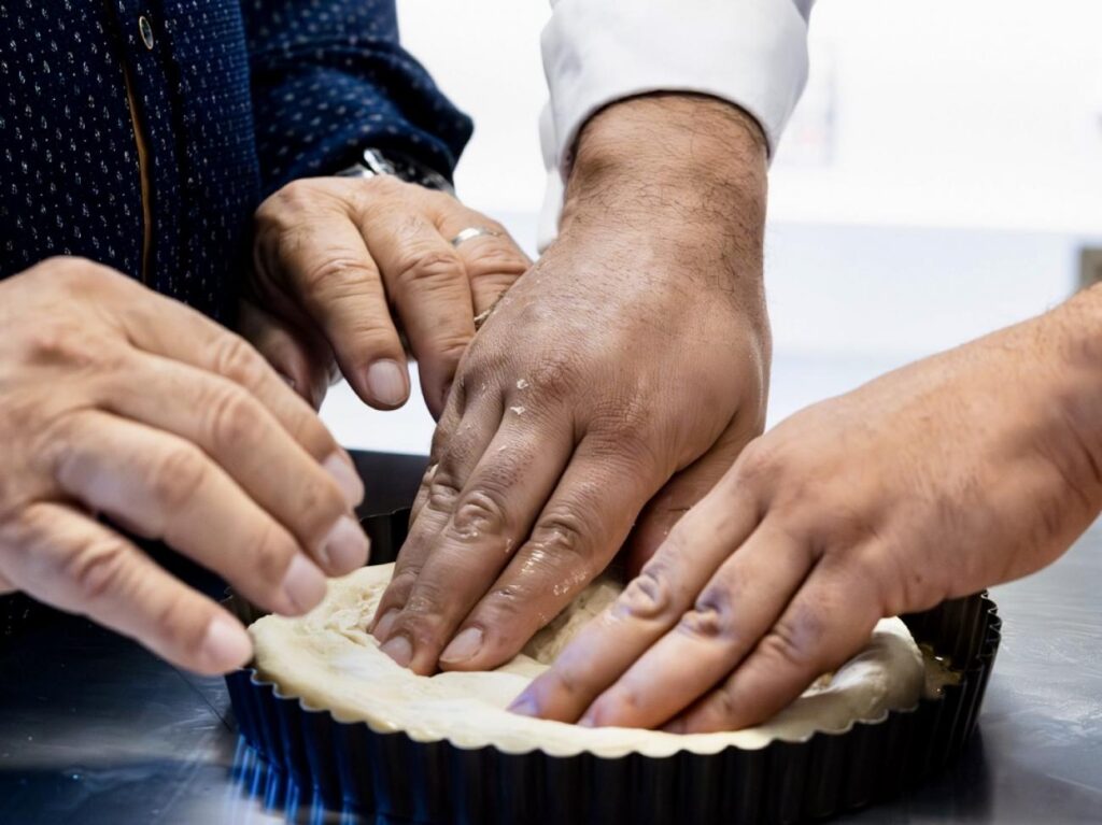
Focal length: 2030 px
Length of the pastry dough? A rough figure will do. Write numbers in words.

Twenty-three centimetres.

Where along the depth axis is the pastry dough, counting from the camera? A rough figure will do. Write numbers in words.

Seventy-one centimetres.

